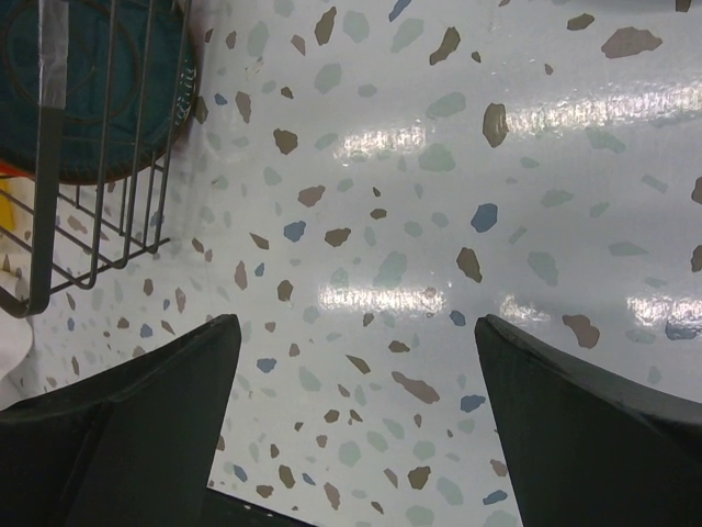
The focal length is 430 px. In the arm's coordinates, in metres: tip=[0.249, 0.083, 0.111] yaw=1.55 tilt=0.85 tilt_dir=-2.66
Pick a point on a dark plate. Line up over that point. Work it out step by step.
Dark plate: at (89, 33)
Spot straight below the gripper: (447, 277)
Offset right in the picture ≈ -0.184 m
Offset up in the picture ≈ 0.134 m
Picture right, in the arm's axes = (cos(yaw), sin(yaw)) = (cos(1.55), sin(1.55)) = (0.021, 1.000)
Picture up, in the arm's axes = (-sin(yaw), cos(yaw)) = (-1.000, 0.021)
Move = offset right · picture right + offset up · picture up = -0.184 · (0.021, 1.000) + 0.134 · (-1.000, 0.021) = (-0.138, -0.181) m
Target = tip + move = (0.249, 0.083) + (-0.138, -0.181) = (0.111, -0.098) m
Length of the move = √((-0.138)² + (-0.181)²) = 0.228 m
Already lined up (within 0.02 m)? 0.228 ≥ 0.02, so no
